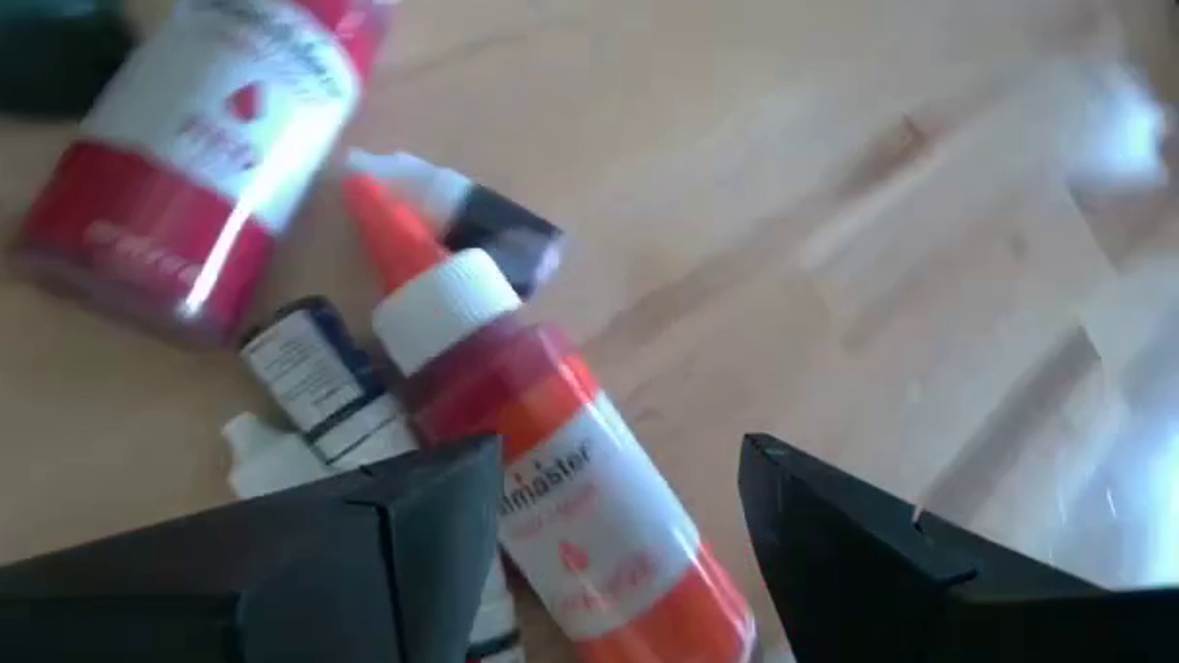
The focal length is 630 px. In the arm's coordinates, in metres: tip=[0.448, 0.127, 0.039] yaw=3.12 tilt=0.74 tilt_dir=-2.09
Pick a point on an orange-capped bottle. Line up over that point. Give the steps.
Orange-capped bottle: at (559, 466)
Where the gripper would land: (607, 461)
Gap right in the picture ~ -0.009 m
Gap up in the picture ~ -0.001 m
Picture right, in the arm's axes = (cos(yaw), sin(yaw)) = (cos(3.12), sin(3.12)) = (-1.000, 0.022)
Picture up, in the arm's axes = (-sin(yaw), cos(yaw)) = (-0.022, -1.000)
Move = gap right * picture right + gap up * picture up = -0.009 * (-1.000, 0.022) + (-0.001) * (-0.022, -1.000) = (0.009, 0.001) m
New position = tip + move = (0.448, 0.127) + (0.009, 0.001) = (0.457, 0.128) m
Distance to move = sqrt(0.009**2 + 0.001**2) = 0.009 m
Lined up before moving (within 0.02 m)? 0.009 < 0.02, so yes
